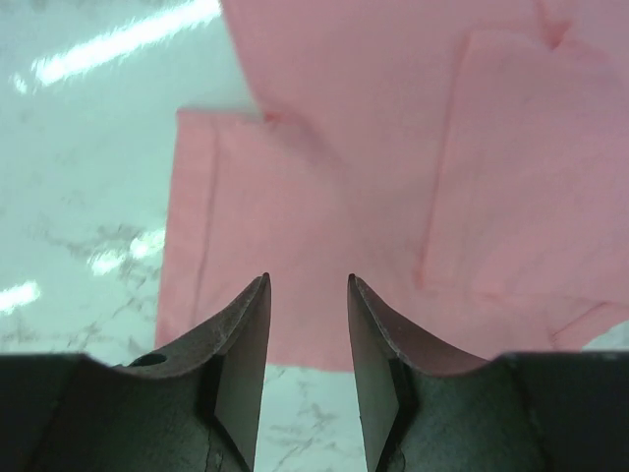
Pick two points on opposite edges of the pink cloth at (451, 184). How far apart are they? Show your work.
Actual size ≈ 30.5 cm
Edges: (172, 184), (621, 184)
Apparent size = 621 − 172 = 449 px
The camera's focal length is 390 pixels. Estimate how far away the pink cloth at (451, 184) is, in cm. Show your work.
Depth = focal length × actual size / apparent size = 390 × 30.5 / 449 = 26.5 cm
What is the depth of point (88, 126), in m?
0.228
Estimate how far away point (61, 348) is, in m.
0.269
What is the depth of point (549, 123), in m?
0.249
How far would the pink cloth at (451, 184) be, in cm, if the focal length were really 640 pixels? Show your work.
Depth = focal length × actual size / apparent size = 640 × 30.5 / 449 = 43.5 cm
